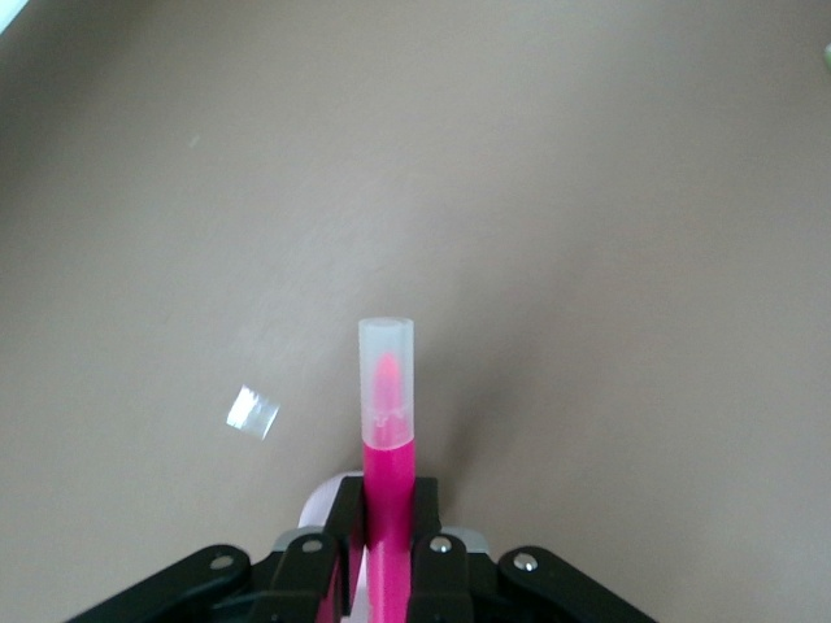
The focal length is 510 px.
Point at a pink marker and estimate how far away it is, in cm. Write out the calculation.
Pixel: (384, 338)
Opposite edges: (364, 470), (415, 469)
Apparent size = sqrt((415 - 364)**2 + (470 - 469)**2) = 51 px
Real size ~ 1.4 cm
Depth = focal length * real size / apparent size = 510 * 1.4 / 51 = 14.0 cm
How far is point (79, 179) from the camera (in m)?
0.339
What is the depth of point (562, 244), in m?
0.374
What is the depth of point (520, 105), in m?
0.374
